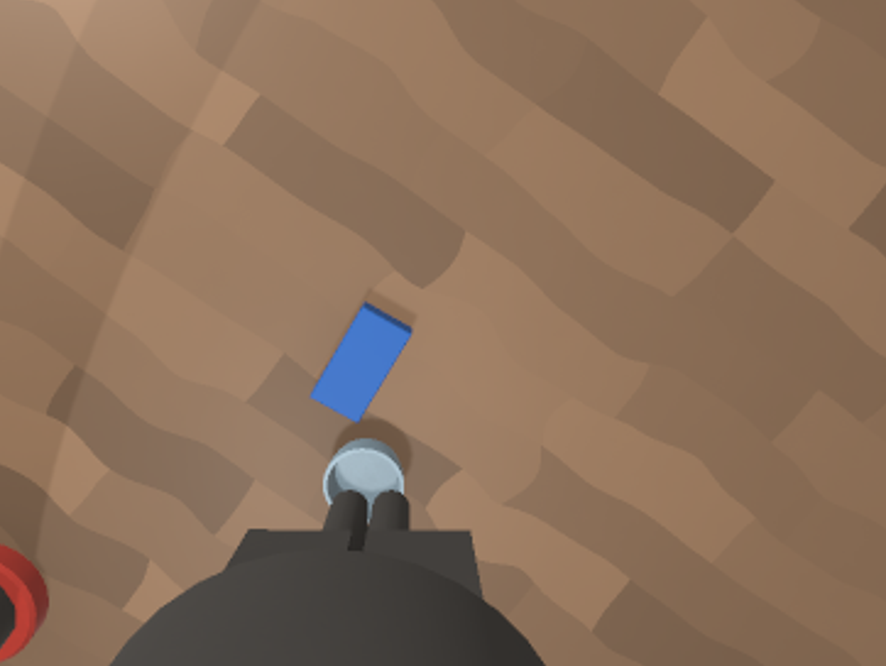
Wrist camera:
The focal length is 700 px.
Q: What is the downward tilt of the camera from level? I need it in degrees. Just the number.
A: 74
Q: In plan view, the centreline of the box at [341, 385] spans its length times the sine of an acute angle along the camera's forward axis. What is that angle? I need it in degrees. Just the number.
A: 59
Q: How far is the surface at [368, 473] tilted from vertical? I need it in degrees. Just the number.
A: 90
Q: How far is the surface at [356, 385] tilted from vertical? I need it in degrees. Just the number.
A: 90
